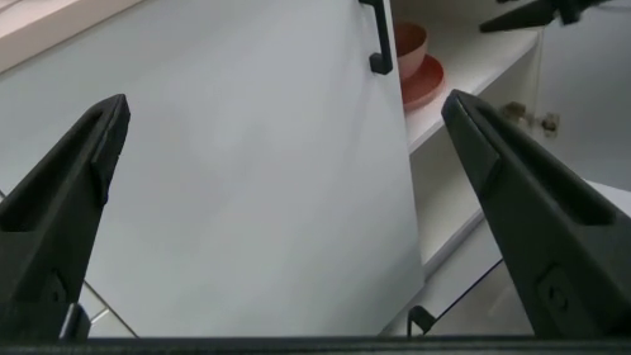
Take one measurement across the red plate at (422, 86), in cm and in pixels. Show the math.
Real size ≈ 5.1 cm
Endpoints: (412, 76), (434, 97)
Size in pixels = √((434 - 412)² + (97 - 76)²) = 30 px
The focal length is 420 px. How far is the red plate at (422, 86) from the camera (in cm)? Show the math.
Depth = focal length × real size / size in pixels = 420 × 5.1 / 30 = 71.4 cm
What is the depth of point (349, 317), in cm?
60.5
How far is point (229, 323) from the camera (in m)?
0.460
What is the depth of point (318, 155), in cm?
45.3
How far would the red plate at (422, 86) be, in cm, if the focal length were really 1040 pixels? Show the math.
Depth = focal length × real size / size in pixels = 1040 × 5.1 / 30 = 176.8 cm
